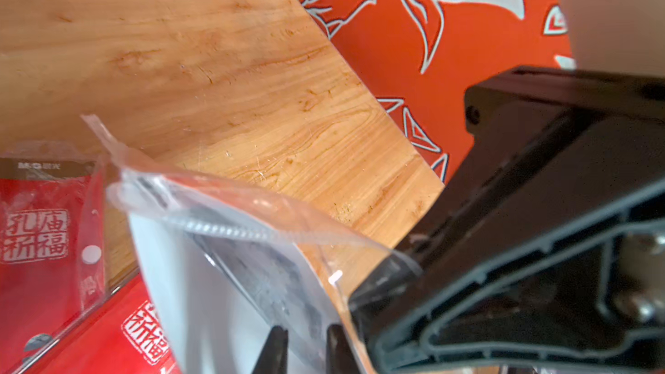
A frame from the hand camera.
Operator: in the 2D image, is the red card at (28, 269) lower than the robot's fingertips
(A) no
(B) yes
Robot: A
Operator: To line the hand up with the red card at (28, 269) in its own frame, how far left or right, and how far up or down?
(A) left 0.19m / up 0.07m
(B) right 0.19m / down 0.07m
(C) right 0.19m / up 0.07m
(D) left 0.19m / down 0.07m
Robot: D
